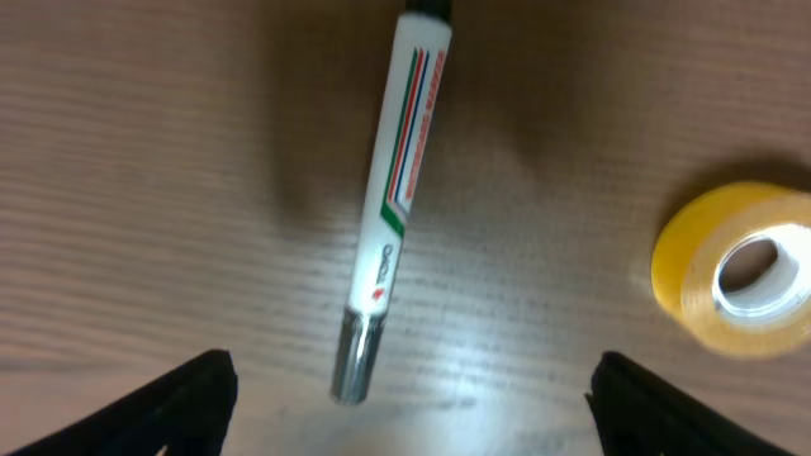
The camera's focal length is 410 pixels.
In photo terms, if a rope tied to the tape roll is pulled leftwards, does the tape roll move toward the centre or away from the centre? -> Toward the centre.
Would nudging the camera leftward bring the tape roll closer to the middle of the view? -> No.
